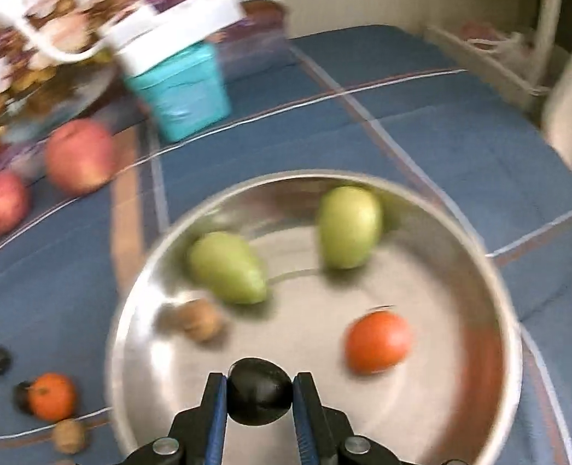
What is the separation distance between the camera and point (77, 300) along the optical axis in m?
0.219

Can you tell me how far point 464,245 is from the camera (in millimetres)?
175

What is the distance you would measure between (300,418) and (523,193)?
0.256 meters

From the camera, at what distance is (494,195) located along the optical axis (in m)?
0.230

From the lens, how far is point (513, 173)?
24.2cm

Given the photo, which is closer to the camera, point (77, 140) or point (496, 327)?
point (496, 327)

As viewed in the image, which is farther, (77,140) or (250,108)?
(250,108)

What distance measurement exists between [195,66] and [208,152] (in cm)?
8.1

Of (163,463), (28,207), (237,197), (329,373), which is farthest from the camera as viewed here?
(28,207)

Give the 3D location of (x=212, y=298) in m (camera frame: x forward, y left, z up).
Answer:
(0.209, 0.047, -0.042)

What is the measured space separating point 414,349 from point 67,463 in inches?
7.01

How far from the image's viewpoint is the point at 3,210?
0.874 ft

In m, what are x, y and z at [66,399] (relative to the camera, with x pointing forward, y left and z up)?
(0.163, 0.142, -0.102)

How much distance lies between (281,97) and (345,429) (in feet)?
1.033

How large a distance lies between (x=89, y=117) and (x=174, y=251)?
0.241 meters

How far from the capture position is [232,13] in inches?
9.84

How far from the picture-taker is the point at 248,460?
150 millimetres

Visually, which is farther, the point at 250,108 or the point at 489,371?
the point at 250,108

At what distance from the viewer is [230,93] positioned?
0.347 meters

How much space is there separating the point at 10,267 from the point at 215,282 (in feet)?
0.803

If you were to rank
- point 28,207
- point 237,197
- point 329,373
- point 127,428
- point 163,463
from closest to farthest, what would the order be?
point 163,463, point 127,428, point 329,373, point 237,197, point 28,207

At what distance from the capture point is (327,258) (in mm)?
200

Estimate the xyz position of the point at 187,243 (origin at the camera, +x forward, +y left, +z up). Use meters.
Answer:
(0.209, 0.063, -0.006)
